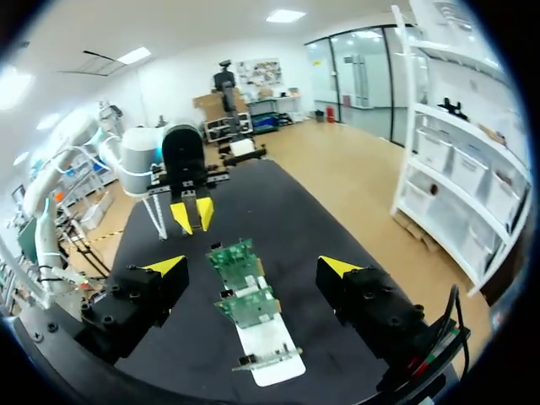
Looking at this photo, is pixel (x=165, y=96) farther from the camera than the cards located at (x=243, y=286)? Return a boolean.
true

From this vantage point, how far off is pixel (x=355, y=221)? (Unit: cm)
134.4 cm.

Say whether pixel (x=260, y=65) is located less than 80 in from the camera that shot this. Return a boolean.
false

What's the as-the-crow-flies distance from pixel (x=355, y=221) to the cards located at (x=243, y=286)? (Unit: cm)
136.1 cm or so.

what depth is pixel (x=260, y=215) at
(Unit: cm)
Around 49.4 cm.

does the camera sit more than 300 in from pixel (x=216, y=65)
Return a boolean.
false

